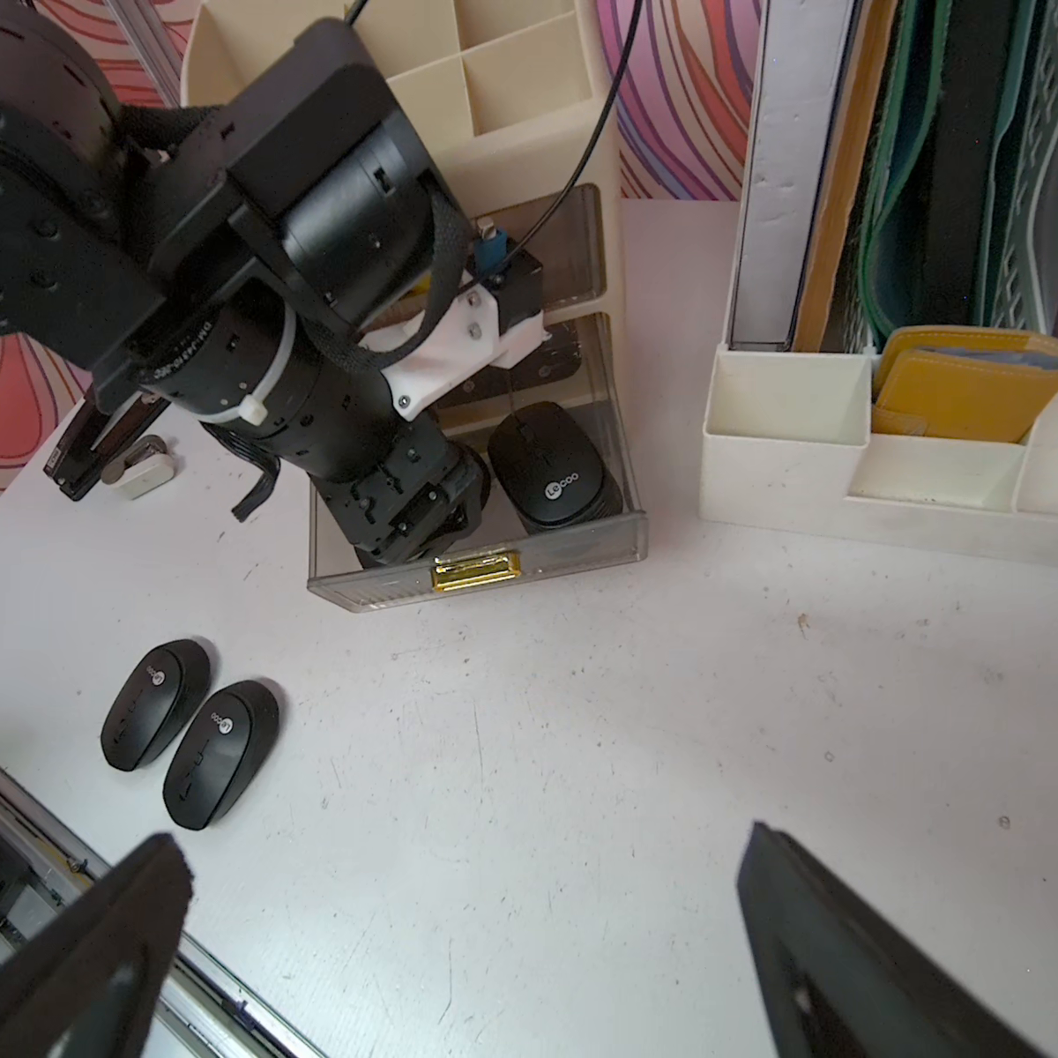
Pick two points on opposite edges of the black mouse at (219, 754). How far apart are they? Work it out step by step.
Real size ≈ 5.9 cm
Edges: (185, 734), (253, 774)
Size in pixels = √((253 - 185)² + (774 - 734)²) = 79 px
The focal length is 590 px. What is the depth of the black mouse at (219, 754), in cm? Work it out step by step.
Distance = focal length × real size / size in pixels = 590 × 5.9 / 79 = 44.1 cm
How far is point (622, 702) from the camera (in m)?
0.38
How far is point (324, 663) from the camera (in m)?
0.46
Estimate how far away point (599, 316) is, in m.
0.35
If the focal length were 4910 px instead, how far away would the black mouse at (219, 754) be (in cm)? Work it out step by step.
Distance = focal length × real size / size in pixels = 4910 × 5.9 / 79 = 366.7 cm
